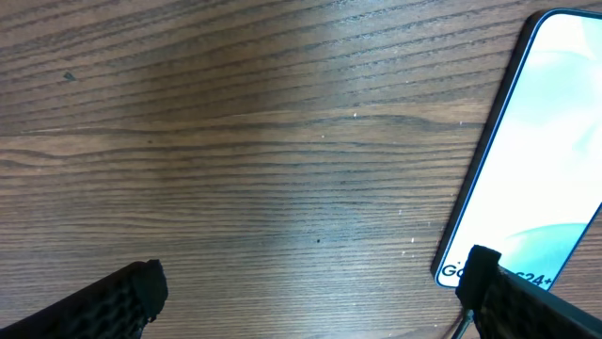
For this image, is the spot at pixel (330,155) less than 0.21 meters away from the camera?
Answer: yes
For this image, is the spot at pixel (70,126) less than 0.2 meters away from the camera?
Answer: yes
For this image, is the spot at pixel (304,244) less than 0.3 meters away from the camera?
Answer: yes
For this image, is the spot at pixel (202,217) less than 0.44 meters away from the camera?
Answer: yes
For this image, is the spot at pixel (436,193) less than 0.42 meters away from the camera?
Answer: yes
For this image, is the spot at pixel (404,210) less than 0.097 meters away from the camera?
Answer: no
